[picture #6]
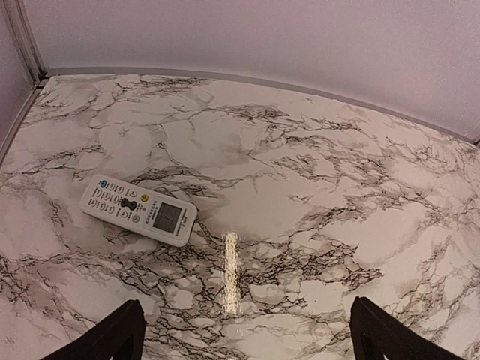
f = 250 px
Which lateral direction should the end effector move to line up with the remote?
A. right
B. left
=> B
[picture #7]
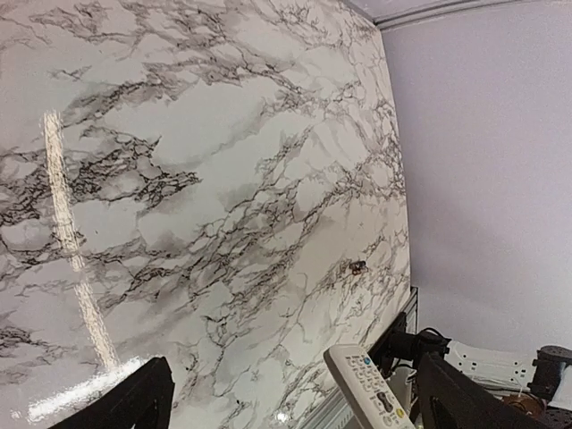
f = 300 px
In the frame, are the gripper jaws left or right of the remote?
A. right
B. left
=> B
